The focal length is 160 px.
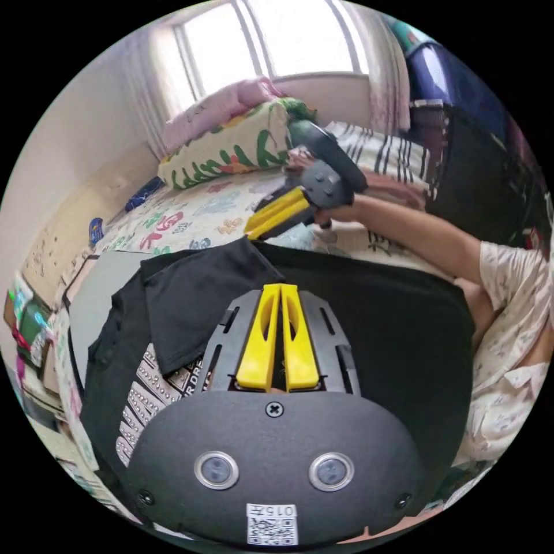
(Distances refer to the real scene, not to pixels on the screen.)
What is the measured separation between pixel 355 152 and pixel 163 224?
1364mm

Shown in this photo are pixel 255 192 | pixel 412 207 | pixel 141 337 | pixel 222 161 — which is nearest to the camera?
pixel 141 337

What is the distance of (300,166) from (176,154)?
5.457 feet

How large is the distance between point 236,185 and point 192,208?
38.7 cm

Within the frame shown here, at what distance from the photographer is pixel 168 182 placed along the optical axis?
1.554 metres

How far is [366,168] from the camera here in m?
0.621

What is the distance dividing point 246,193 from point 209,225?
378 millimetres

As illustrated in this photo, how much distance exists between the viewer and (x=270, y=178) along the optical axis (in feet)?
3.526

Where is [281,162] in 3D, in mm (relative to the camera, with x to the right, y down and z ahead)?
(12, -996, 1127)

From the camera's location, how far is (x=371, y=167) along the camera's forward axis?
606 millimetres

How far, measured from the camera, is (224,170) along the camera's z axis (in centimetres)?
128.3

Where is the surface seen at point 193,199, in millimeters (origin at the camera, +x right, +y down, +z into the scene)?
(-733, -702, 1153)

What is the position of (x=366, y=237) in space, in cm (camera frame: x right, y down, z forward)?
(31.8, -16.9, 53.7)

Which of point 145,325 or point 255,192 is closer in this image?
point 145,325

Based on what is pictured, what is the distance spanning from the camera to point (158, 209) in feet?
4.441

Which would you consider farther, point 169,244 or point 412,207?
point 169,244

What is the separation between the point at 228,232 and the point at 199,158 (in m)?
1.248

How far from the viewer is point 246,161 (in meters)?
1.156

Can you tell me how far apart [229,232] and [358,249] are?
0.543m

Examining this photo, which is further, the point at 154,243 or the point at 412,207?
the point at 154,243

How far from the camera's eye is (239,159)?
114.4 cm

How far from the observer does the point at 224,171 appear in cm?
129.7

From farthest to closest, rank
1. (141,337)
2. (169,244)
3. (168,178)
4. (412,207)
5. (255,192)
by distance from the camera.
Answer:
(168,178) > (255,192) > (169,244) > (412,207) > (141,337)
